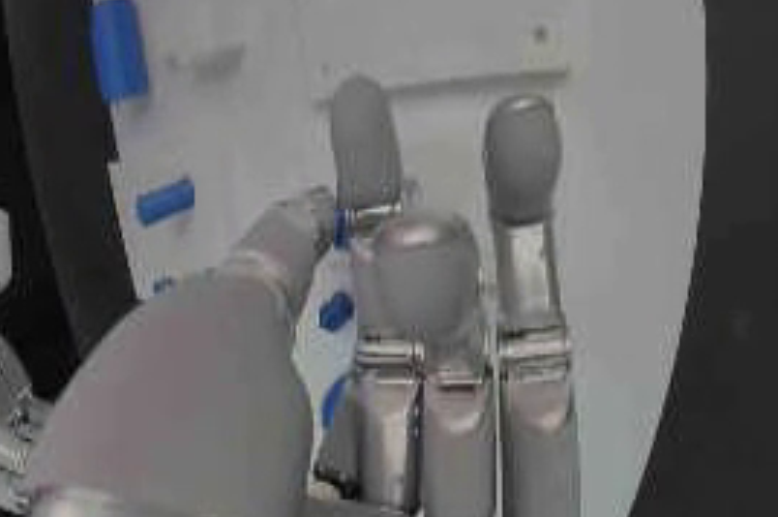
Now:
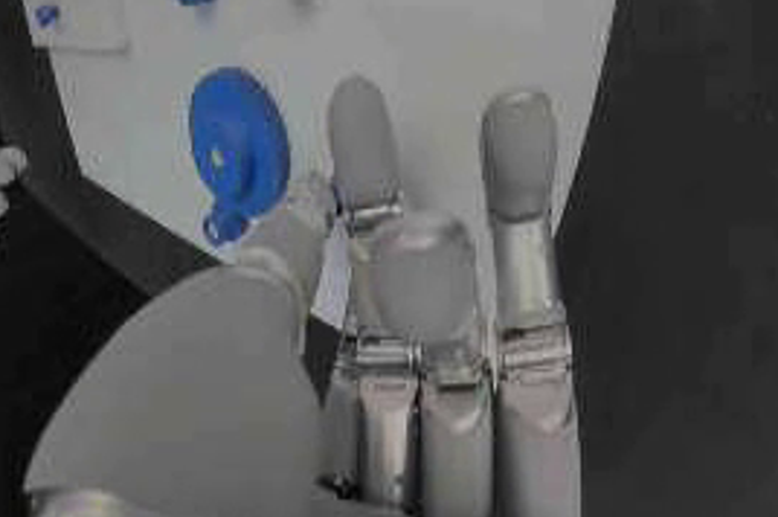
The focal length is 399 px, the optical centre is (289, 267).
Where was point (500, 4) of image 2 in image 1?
[595, 352]
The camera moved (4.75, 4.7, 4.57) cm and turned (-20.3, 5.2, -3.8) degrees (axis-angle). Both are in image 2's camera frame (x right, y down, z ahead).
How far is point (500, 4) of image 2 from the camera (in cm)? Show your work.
In image 1: (595, 352)
Lens distortion: too large to triangulate
Estimated depth: about 9.6 cm
